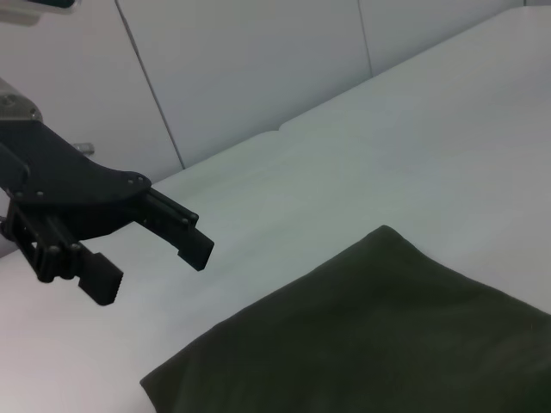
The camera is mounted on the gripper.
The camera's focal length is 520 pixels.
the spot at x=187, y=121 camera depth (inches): 31
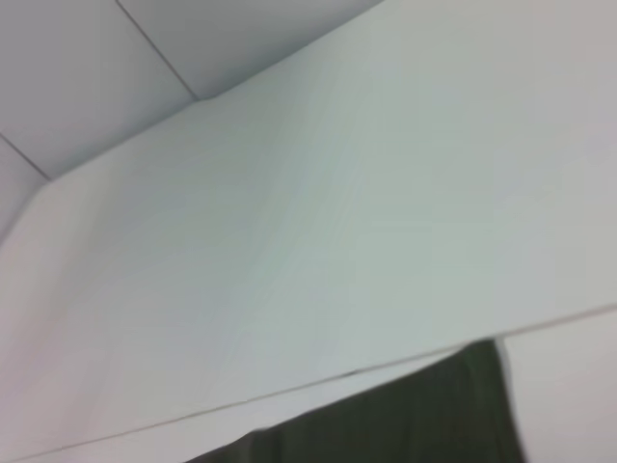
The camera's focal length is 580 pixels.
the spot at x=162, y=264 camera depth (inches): 25
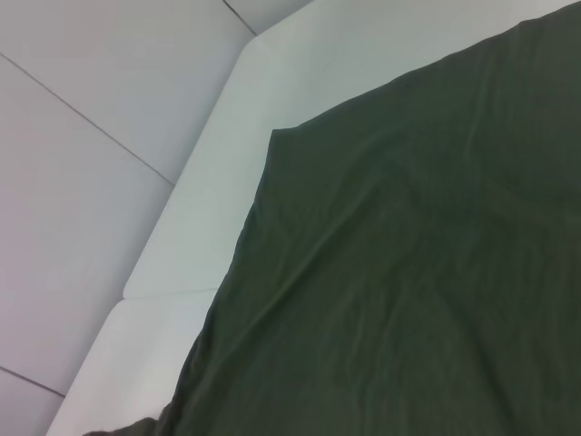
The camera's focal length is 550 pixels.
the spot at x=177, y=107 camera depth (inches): 39
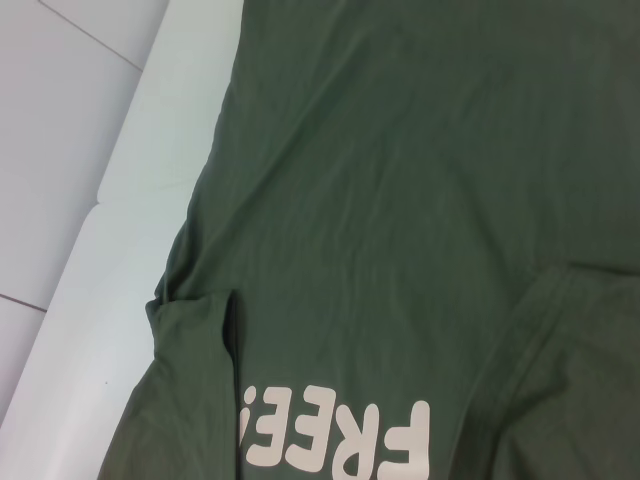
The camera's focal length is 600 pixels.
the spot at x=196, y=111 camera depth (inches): 28
